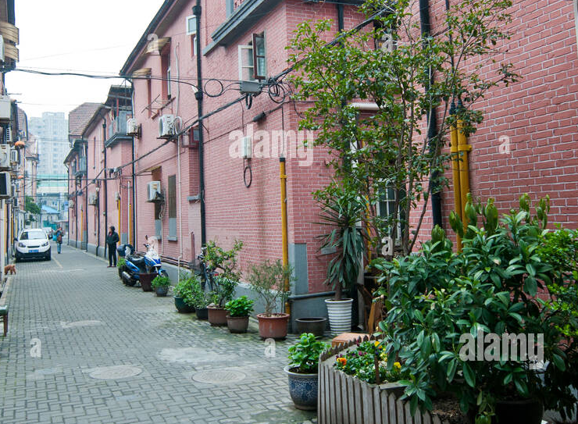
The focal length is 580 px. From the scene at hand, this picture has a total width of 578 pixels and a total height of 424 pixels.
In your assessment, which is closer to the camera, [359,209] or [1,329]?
[359,209]

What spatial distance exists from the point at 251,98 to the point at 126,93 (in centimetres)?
1458

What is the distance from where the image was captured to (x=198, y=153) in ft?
47.5

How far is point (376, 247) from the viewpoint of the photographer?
9.21 meters

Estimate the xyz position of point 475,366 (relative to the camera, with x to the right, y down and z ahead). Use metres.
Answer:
(1.15, 0.95, 3.67)

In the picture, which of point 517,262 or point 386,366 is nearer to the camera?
point 517,262

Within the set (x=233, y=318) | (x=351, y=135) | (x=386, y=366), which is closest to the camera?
(x=386, y=366)

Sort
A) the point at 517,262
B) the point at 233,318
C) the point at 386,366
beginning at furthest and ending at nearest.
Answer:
the point at 233,318, the point at 386,366, the point at 517,262

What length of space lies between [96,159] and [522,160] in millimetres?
27893

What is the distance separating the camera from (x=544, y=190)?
5.47 m

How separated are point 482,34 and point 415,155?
1.39m

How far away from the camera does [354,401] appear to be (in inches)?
198

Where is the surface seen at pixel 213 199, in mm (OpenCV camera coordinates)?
(-1819, -312, 13764)

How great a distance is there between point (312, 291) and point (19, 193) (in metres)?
27.6

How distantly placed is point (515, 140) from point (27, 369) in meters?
6.84

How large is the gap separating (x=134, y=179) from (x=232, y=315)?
12449mm

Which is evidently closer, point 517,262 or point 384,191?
point 517,262

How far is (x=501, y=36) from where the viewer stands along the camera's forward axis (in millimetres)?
5561

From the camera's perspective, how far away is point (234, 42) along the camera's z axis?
1232 centimetres

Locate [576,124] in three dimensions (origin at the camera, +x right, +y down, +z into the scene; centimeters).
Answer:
(253, -78, 512)

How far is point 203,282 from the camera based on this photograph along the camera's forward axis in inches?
507

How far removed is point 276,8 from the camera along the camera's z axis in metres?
10.4

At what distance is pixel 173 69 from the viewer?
16.5 m
